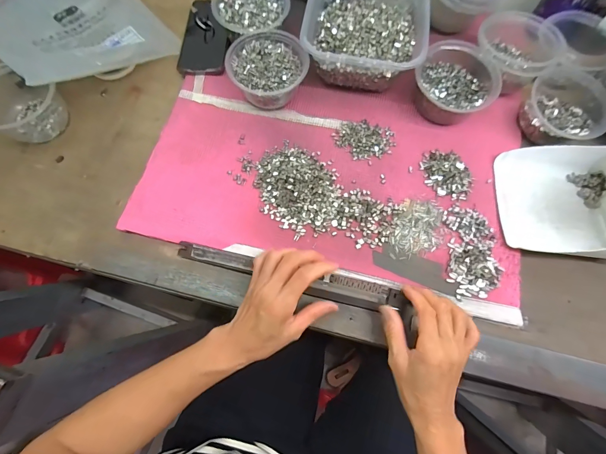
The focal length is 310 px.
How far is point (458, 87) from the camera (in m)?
0.427
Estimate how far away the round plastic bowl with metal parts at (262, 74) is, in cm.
46.3
